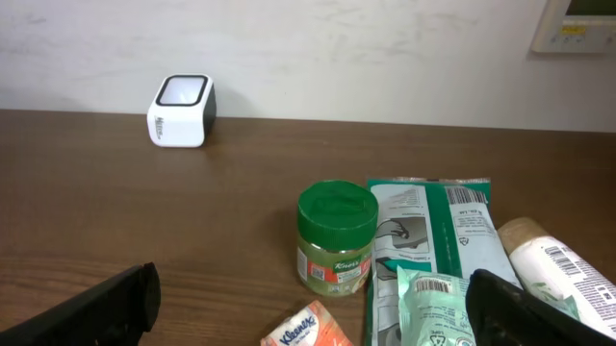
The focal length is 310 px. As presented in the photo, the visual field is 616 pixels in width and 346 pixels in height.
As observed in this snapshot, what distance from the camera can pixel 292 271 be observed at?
0.300 m

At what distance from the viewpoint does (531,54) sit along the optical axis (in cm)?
53.6

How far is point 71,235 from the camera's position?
336 millimetres

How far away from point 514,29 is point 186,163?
22.75 inches

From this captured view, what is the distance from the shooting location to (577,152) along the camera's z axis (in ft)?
1.709

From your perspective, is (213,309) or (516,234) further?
(516,234)

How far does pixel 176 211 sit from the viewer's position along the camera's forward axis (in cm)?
37.2

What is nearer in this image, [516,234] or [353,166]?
[516,234]

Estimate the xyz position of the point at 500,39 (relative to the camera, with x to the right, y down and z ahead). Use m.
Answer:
(0.334, -0.226, 0.528)

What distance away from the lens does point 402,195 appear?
34.8 cm

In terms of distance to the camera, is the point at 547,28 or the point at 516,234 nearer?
the point at 516,234

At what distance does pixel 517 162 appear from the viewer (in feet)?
1.607

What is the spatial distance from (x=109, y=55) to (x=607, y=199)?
837 millimetres

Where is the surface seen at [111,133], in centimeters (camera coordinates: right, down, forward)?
(-34.7, -6.9, 55.5)

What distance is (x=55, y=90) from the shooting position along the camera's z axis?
0.635m

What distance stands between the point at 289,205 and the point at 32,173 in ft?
1.227

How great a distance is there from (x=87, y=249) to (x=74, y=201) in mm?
102

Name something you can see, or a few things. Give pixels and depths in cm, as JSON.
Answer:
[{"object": "scanner", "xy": [181, 110], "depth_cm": 49.3}]
